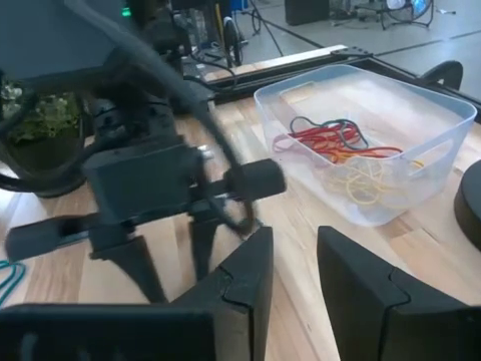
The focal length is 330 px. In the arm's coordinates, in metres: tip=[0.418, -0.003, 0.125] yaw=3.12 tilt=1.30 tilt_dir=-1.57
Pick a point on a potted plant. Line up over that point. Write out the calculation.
Potted plant: at (41, 144)
Where the gripper would land: below the picture
Gap right in the picture ≈ -0.256 m
Gap up in the picture ≈ 0.226 m
Picture right, in the arm's axes = (cos(yaw), sin(yaw)) = (cos(3.12), sin(3.12)) = (-1.000, 0.022)
Picture up, in the arm's axes = (-sin(yaw), cos(yaw)) = (-0.022, -1.000)
Move = gap right × picture right + gap up × picture up = -0.256 × (-1.000, 0.022) + 0.226 × (-0.022, -1.000) = (0.251, -0.232) m
Goal = tip + move = (0.418, -0.003) + (0.251, -0.232) = (0.669, -0.235) m
Distance to move = √(0.251² + (-0.232)²) = 0.342 m
Lined up already (within 0.02 m)? 0.342 ≥ 0.02, so no
